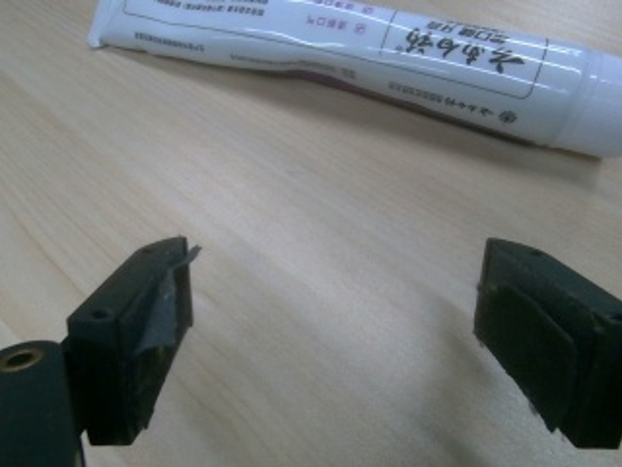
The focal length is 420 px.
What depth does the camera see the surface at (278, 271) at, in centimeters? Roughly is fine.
13 centimeters.
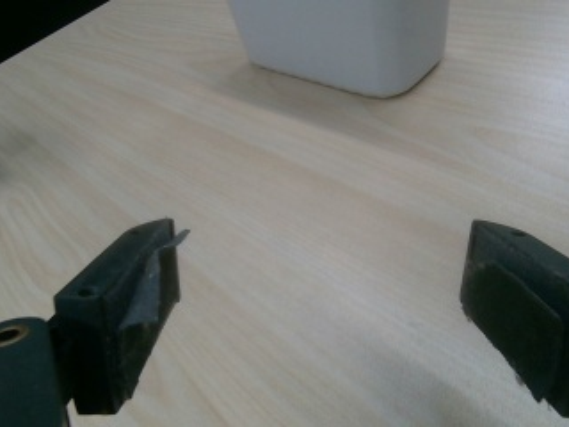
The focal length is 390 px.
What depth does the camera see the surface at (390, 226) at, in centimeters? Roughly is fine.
18 centimeters.
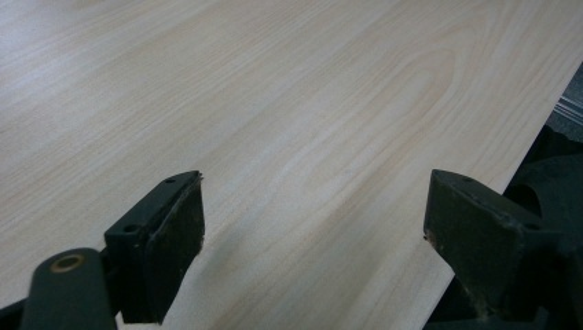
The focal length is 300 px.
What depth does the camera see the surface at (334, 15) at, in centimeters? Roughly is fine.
19 centimeters.
